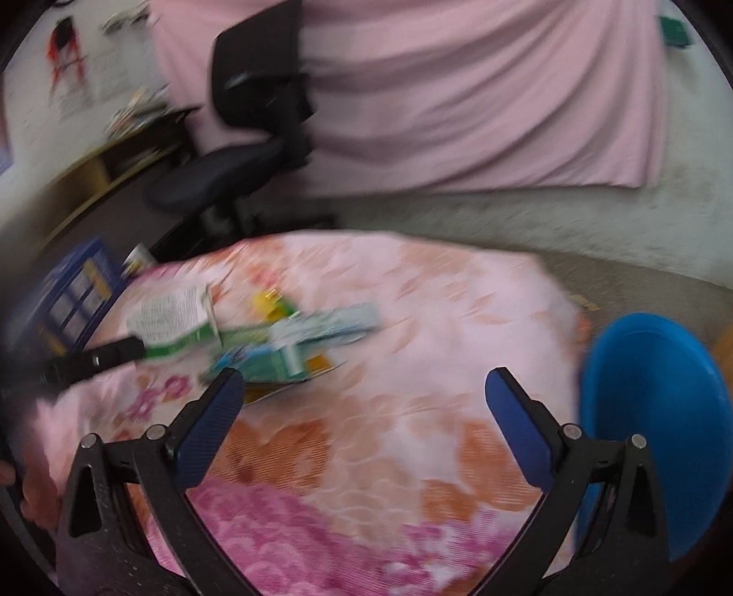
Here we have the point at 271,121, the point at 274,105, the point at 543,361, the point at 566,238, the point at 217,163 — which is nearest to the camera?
the point at 543,361

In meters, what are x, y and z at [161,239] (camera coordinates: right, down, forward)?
(-1.004, -0.267, 1.143)

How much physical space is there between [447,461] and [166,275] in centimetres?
34.9

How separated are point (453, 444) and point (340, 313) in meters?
0.124

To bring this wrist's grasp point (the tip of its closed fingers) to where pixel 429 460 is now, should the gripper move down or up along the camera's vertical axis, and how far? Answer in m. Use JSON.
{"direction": "down", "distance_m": 0.046}

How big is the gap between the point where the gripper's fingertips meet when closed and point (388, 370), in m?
0.047

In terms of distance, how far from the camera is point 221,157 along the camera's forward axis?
669mm

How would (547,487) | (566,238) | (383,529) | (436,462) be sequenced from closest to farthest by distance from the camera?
1. (547,487)
2. (383,529)
3. (436,462)
4. (566,238)

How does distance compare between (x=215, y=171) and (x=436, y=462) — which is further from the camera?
(x=215, y=171)

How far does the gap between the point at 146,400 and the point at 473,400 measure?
210mm

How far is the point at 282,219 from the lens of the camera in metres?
1.233

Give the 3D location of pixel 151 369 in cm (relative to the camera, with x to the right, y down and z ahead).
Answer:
(-15.8, 5.8, 16.3)

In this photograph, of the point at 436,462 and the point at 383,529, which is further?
the point at 436,462

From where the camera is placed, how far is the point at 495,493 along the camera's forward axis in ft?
0.315

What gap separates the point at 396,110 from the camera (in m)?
0.755

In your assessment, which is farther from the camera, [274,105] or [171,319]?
[274,105]

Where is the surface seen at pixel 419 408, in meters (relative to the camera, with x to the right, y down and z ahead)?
(0.033, 0.064, 0.145)

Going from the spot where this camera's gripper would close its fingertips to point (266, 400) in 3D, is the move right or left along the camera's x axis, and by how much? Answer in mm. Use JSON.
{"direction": "left", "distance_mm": 58}

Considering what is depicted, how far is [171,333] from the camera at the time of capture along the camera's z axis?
0.157 m

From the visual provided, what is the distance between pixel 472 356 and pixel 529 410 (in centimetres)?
9.1

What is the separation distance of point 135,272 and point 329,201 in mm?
929

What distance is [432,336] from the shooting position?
18.5 centimetres

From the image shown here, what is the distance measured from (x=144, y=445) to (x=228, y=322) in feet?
0.535

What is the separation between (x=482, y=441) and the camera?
0.120 metres

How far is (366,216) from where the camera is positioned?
1.143 m

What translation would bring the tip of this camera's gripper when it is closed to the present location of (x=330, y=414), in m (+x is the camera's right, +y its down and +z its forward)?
(-0.019, 0.032, 0.018)

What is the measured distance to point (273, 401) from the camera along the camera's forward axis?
0.154 m
